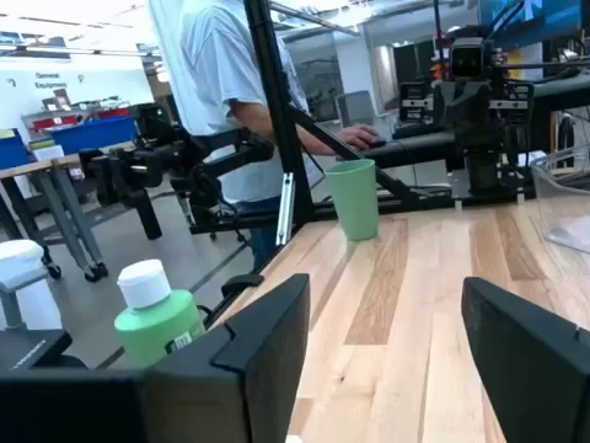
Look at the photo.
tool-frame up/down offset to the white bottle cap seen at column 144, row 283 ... 6.5 cm down
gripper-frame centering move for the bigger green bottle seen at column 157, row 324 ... 13.0 cm to the left, then 8.8 cm down
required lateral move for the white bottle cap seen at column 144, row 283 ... Left
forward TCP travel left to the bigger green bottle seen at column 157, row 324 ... 11.2 cm
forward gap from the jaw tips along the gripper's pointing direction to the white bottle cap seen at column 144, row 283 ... 12.1 cm
